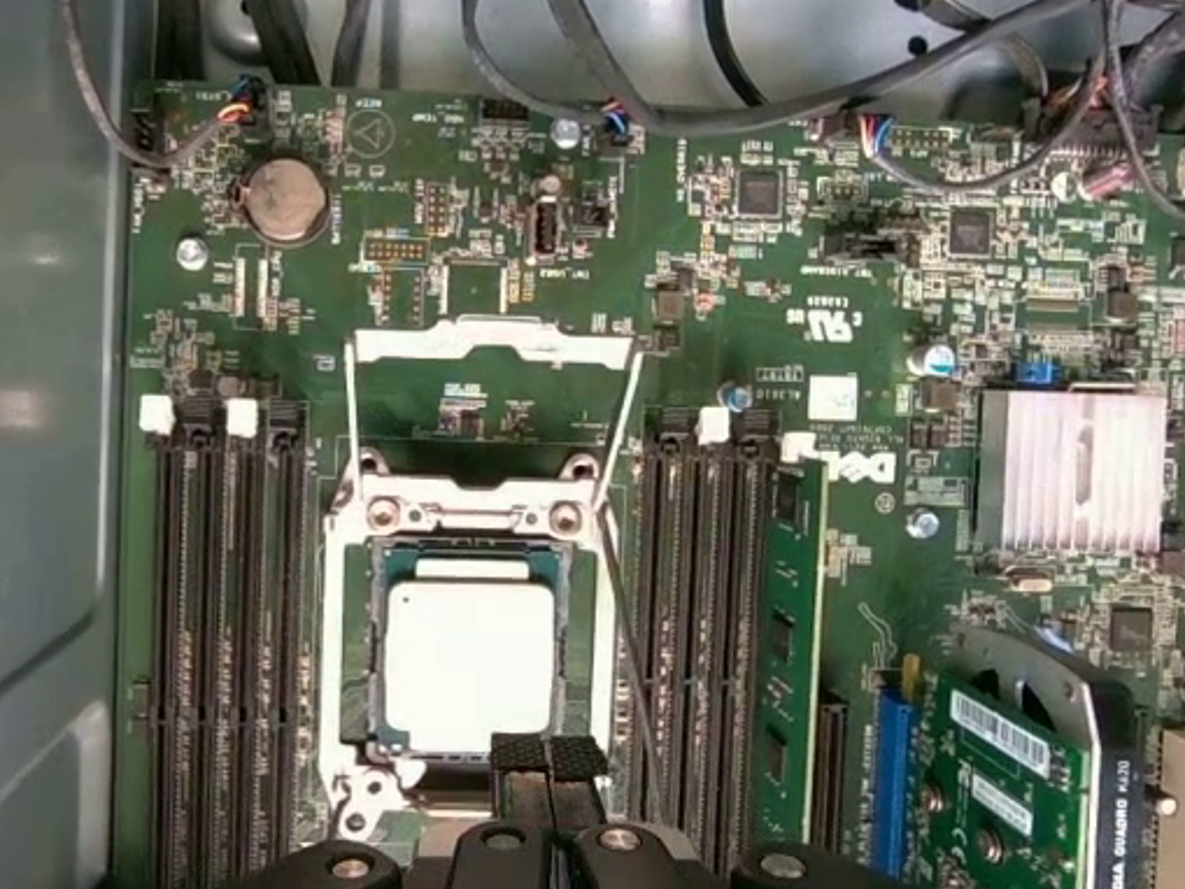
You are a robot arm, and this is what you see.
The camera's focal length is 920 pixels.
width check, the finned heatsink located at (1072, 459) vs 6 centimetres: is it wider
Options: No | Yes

No

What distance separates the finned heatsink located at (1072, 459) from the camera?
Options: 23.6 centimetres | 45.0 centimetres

23.6 centimetres

